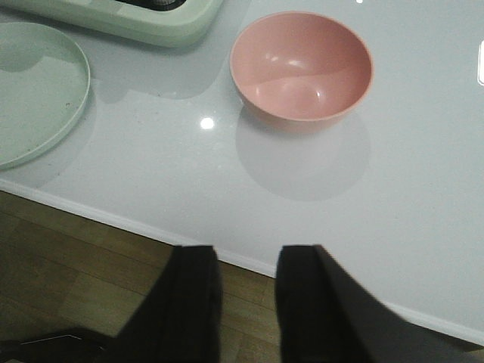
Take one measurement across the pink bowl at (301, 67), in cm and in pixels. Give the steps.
Real span ≈ 13.3 cm
Edges: (229, 65), (372, 71)
Span in the image = √((372 − 229)² + (71 − 65)²) = 143 px
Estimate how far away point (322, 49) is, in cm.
38.1
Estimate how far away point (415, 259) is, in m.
0.330
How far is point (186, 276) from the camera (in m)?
0.095
